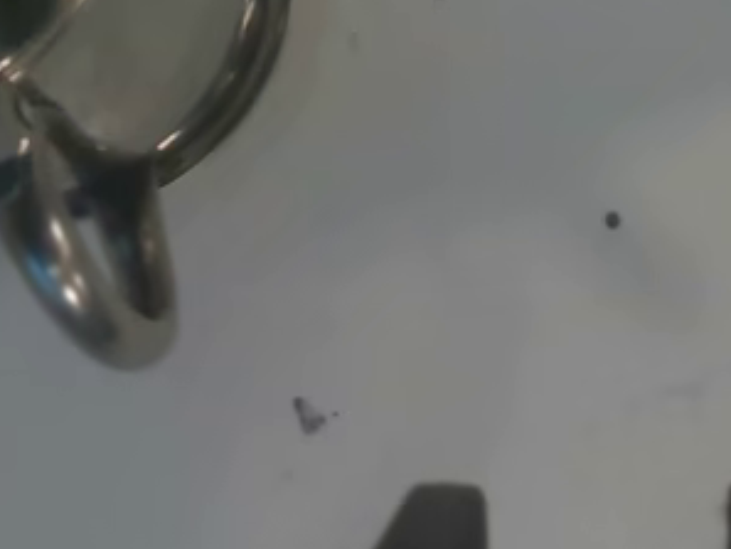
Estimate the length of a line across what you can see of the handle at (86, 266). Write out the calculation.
Real size ≈ 3.6 cm
Edges: (61, 128), (105, 365)
Apparent size = √((105 - 61)² + (365 - 128)²) = 241 px
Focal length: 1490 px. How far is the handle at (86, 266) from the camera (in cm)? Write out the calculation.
Distance from the camera = focal length · real size / apparent size = 1490 · 3.6 / 241 = 22.3 cm
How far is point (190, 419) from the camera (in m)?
0.286
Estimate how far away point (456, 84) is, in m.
0.289
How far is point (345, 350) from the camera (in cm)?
28.7
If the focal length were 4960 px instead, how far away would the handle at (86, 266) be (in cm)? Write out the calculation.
Distance from the camera = focal length · real size / apparent size = 4960 · 3.6 / 241 = 74.1 cm
